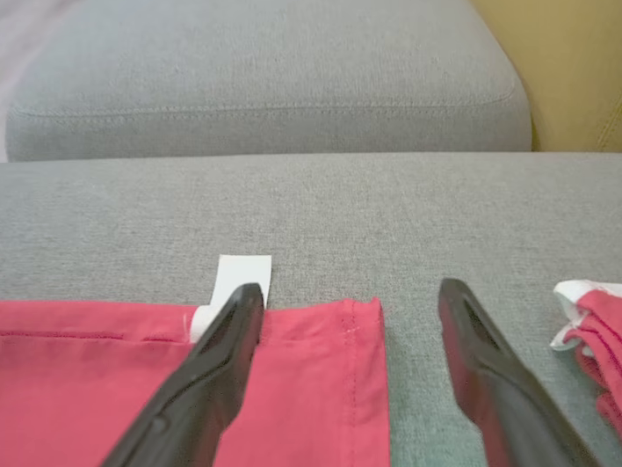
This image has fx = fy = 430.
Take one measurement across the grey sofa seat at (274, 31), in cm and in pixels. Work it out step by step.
True size ≈ 49.3 cm
Edges: (55, 36), (486, 27)
Apparent size = √((486 - 55)² + (36 - 27)²) = 431 px
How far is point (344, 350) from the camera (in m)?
0.167
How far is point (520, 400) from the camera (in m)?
0.074
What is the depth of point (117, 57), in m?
0.426
